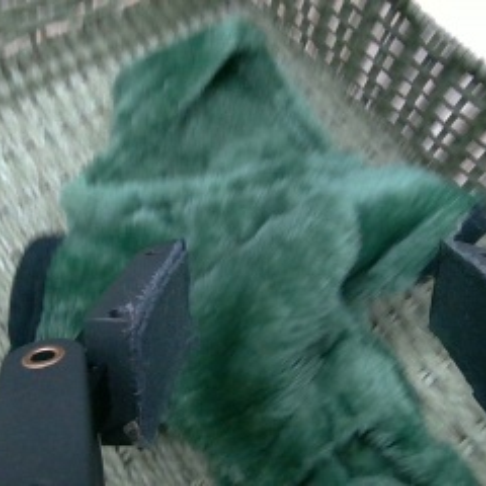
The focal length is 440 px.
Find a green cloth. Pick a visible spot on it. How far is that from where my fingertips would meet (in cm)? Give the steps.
Where the fingertips would meet: pixel (310, 272), depth ≈ 11.4 cm
Green cloth: pixel (312, 229), depth ≈ 13.3 cm
Ahead = object depth − fingertip depth = 13.3 − 11.4 = 1.9 cm
Right of the fingertips ≈ 0.2 cm
Down from the fingertips ≈ -1.1 cm
Total distance = √(ahead² + right² + down²) = √(1.9² + 0.2² + (-1.1)²) = 2.2 cm
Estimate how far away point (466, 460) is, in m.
0.17
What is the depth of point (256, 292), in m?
0.14
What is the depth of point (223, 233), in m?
0.15
